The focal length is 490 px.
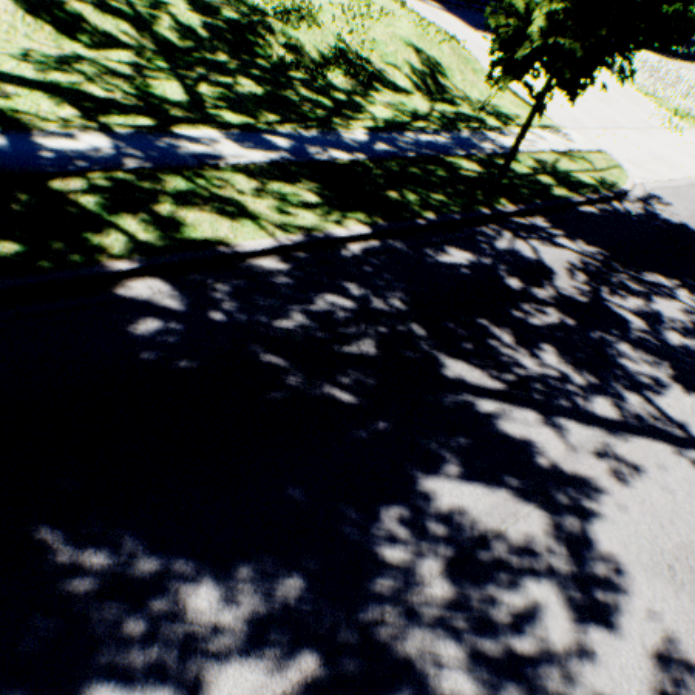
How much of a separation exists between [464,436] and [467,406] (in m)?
0.46

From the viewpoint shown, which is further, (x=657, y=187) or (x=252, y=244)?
(x=657, y=187)

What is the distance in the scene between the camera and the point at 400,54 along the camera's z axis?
48.1ft

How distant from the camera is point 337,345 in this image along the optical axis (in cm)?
570

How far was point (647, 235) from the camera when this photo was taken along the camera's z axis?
37.1ft

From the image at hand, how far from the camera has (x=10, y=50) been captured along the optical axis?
8.64m

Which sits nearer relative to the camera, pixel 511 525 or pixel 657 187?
pixel 511 525

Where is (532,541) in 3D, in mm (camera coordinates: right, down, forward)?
(1689, 1797, 4465)

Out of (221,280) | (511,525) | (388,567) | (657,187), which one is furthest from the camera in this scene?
(657,187)

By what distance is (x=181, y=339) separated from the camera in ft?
16.7

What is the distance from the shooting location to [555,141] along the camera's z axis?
1425 centimetres

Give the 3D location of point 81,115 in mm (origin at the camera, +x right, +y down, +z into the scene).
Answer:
(-4169, -3576, 7912)

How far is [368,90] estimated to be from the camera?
12917 millimetres

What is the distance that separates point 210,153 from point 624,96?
2038cm

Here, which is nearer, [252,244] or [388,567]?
[388,567]

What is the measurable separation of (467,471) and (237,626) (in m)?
2.63

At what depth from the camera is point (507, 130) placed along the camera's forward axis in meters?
13.7

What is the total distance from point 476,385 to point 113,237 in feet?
15.0

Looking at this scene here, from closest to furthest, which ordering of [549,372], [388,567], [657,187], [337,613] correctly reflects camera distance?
[337,613] < [388,567] < [549,372] < [657,187]

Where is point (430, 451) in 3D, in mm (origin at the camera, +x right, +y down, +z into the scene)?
(818, 1063, 4908)

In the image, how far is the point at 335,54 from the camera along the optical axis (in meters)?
13.3

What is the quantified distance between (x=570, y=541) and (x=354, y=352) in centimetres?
290

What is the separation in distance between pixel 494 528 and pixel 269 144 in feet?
24.0
